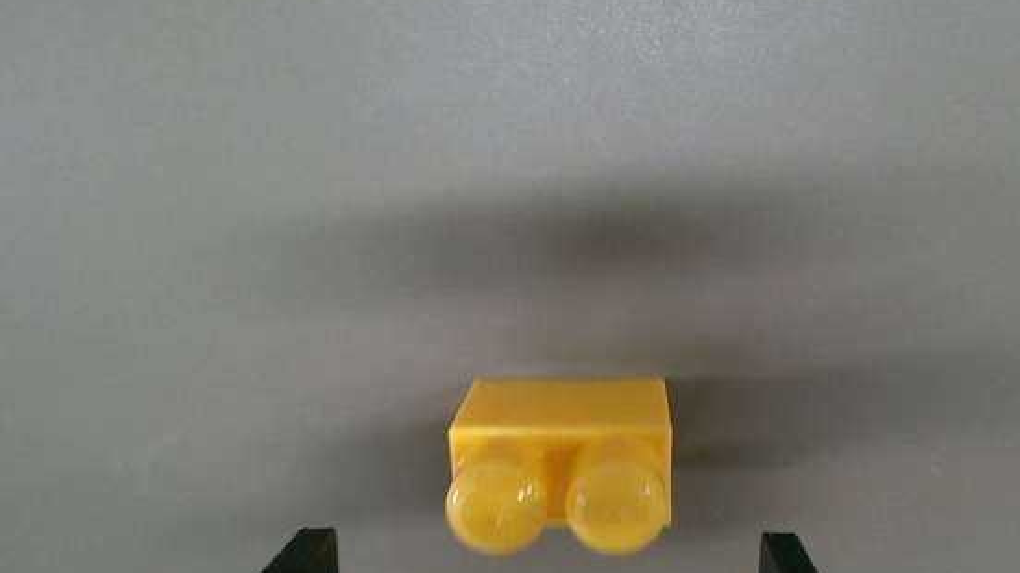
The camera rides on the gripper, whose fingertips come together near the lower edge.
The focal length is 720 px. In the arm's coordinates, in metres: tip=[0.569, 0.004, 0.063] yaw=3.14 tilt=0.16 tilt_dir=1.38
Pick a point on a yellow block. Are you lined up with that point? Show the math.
Yellow block: pixel (547, 453)
Where the gripper would land: (561, 487)
Gap right in the image ≈ -0.005 m
Gap up in the image ≈ 0.004 m
Image right, in the arm's axes = (cos(yaw), sin(yaw)) = (cos(3.14), sin(3.14)) = (-1.000, 0.002)
Image up, in the arm's axes = (-sin(yaw), cos(yaw)) = (-0.002, -1.000)
Move = gap right · image right + gap up · image up = -0.005 · (-1.000, 0.002) + 0.004 · (-0.002, -1.000) = (0.005, -0.004) m
Target = tip + move = (0.569, 0.004) + (0.005, -0.004) = (0.574, 0.000) m
Length of the move = √(0.005² + (-0.004)²) = 0.006 m
Lined up (within 0.02 m)? 0.006 < 0.02, so yes
